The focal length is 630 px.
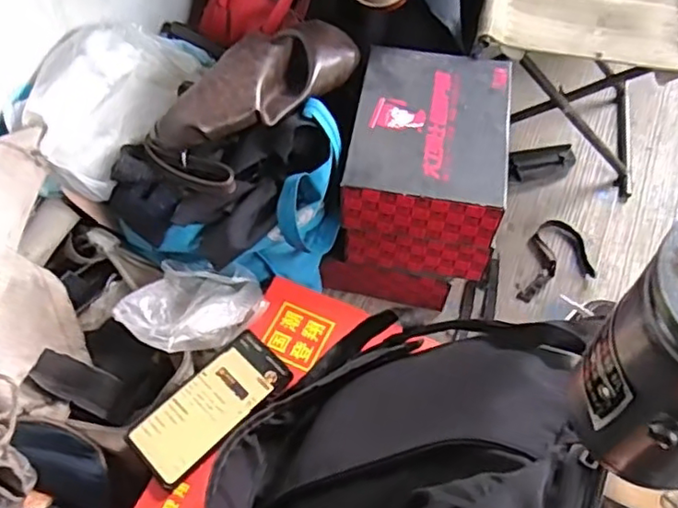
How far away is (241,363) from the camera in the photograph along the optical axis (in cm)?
62.0

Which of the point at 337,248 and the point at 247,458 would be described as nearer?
the point at 247,458

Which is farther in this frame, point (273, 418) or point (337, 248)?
point (337, 248)

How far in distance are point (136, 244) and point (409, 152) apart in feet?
0.975

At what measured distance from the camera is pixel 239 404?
0.601 meters

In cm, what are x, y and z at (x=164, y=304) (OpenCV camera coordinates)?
(-17.1, 4.9, 61.6)

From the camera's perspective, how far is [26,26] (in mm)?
646

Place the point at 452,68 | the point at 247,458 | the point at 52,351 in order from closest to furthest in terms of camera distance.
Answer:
the point at 247,458 < the point at 52,351 < the point at 452,68

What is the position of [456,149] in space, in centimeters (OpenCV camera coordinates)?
(12.0, -10.7, 64.4)

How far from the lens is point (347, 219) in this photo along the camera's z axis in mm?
661

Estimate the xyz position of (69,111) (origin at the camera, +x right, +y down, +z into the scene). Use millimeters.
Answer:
(-278, -147, 648)

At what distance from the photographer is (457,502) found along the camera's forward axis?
0.274 m

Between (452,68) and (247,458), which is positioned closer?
(247,458)

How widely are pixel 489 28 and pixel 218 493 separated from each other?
0.555m

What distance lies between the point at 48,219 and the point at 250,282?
0.717 ft

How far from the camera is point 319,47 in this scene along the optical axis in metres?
0.664

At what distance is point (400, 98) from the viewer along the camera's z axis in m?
0.672

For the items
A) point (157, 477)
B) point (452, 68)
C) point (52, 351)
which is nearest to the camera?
point (157, 477)

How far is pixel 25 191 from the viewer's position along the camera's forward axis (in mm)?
601

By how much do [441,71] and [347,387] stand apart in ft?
1.229

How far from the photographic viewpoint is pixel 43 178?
642 millimetres

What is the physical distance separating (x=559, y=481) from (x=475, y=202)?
0.360m

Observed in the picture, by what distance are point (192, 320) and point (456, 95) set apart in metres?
0.364
